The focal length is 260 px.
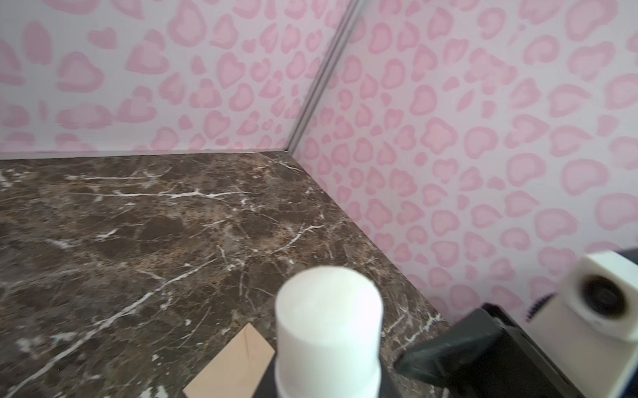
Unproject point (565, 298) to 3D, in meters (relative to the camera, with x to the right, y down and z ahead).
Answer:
(0.145, 0.055, 0.146)

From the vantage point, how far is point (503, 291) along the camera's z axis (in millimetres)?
621

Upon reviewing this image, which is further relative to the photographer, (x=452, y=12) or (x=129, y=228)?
(x=452, y=12)

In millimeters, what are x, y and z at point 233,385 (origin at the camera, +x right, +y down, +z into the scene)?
(-108, 223, 325)

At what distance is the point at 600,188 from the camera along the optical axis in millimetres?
503

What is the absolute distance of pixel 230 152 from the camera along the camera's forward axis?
729 millimetres

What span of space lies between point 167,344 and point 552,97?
796mm

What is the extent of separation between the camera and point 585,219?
1.710ft

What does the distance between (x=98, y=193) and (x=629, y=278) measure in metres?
0.598

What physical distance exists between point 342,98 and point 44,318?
2.484ft

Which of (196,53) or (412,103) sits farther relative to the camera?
(412,103)

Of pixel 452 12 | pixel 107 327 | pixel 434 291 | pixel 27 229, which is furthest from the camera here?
pixel 434 291

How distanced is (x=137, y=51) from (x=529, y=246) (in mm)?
878

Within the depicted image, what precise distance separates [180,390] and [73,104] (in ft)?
1.506

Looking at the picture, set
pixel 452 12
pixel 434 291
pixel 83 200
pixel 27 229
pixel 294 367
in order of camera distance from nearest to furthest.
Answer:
1. pixel 294 367
2. pixel 27 229
3. pixel 83 200
4. pixel 452 12
5. pixel 434 291

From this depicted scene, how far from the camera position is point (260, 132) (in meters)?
0.792

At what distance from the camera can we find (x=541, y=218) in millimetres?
563

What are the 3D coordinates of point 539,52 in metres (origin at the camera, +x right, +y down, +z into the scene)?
(0.458, -0.284, 0.532)

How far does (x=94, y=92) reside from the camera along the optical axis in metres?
0.456

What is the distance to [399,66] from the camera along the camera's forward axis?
693 millimetres

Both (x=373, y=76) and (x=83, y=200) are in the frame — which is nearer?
(x=83, y=200)

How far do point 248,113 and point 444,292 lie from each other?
71.2 cm

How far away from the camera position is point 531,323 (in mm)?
170
